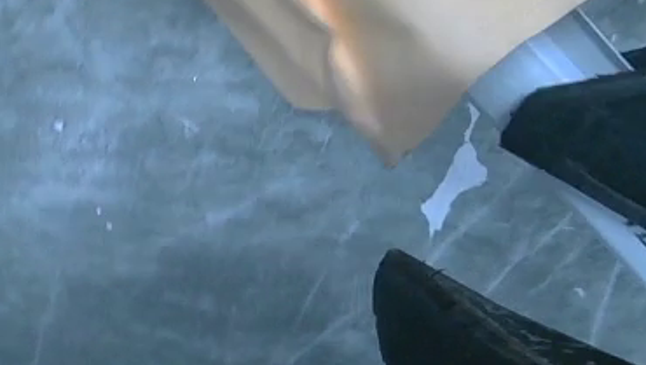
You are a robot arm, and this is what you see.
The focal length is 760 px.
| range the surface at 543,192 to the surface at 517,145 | 6.2 inches. |
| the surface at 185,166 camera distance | 11.0 inches. |
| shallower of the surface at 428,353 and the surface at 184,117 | The surface at 428,353. |
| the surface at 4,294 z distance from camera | 11.3 inches. |
